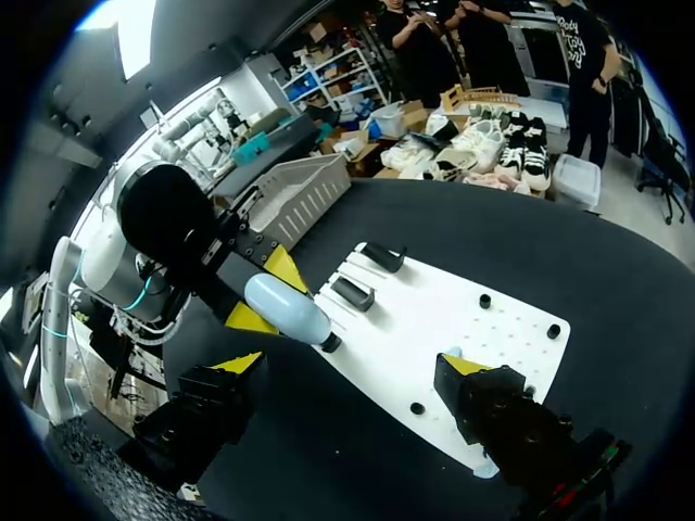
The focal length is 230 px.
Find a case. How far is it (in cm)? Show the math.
Location: (289, 309)
Endpoints: (277, 328), (299, 291)
Apparent size = sqrt((299 - 277)^2 + (328 - 291)^2) = 43 px
Actual size ≈ 2.3 cm
Depth = focal length * actual size / apparent size = 230 * 2.3 / 43 = 12.3 cm
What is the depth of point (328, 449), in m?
0.186
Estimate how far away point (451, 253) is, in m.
0.267
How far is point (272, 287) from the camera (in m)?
0.121
